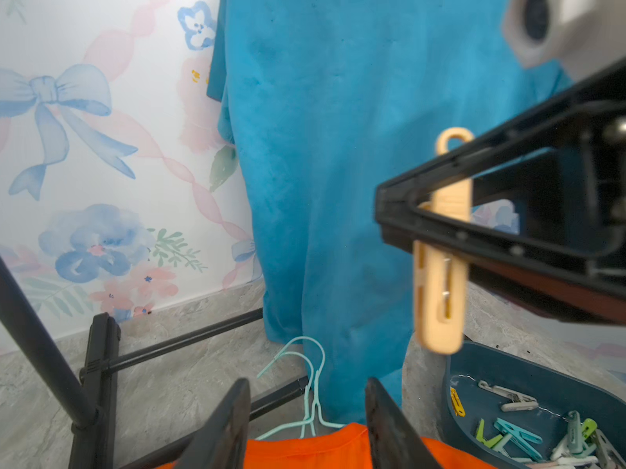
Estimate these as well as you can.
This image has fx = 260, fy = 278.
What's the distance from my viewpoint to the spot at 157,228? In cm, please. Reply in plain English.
Roughly 49.1 cm.
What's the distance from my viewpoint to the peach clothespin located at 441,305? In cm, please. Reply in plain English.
Roughly 9.1 cm.
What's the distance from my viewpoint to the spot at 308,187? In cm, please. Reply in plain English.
Roughly 38.8 cm.
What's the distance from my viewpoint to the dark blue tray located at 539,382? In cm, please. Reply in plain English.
Roughly 40.8 cm.
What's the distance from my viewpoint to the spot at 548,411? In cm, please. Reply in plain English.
Roughly 40.8 cm.
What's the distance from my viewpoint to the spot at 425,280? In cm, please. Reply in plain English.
Roughly 9.7 cm.
